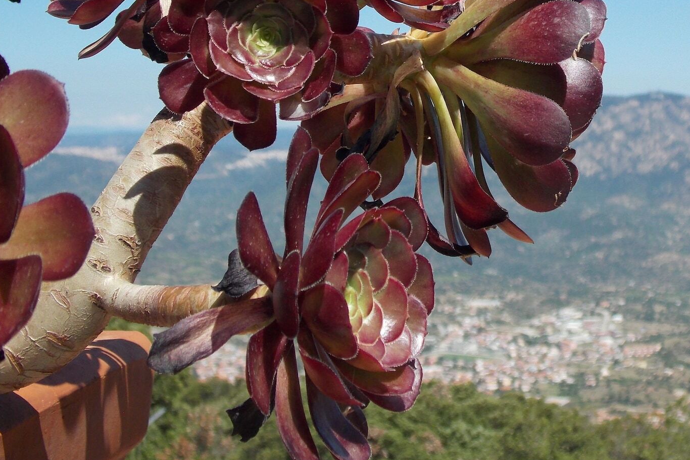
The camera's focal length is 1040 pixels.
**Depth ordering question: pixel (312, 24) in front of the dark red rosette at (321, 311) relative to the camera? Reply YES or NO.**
NO.

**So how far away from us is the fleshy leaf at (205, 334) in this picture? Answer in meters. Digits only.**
0.409

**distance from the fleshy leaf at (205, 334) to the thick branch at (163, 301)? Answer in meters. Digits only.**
0.061

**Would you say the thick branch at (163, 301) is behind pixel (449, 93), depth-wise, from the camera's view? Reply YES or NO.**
NO.

